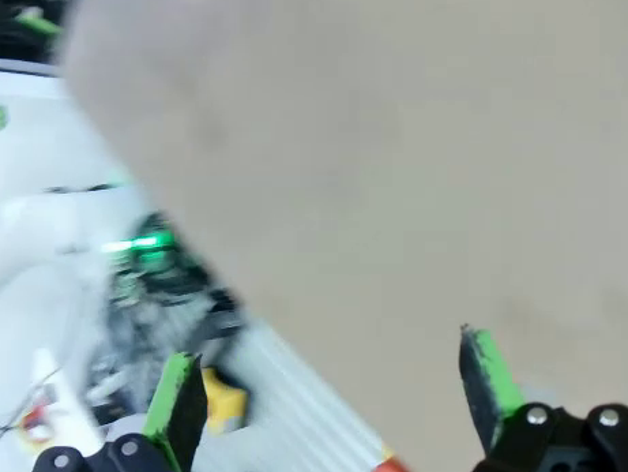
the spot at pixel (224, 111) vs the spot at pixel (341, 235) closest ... spot at pixel (341, 235)
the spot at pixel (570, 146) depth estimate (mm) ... 278
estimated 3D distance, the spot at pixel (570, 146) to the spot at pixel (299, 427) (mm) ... 514
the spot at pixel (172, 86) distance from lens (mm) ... 521
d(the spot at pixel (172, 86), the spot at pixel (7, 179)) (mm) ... 1242
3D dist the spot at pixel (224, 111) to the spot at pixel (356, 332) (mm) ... 249
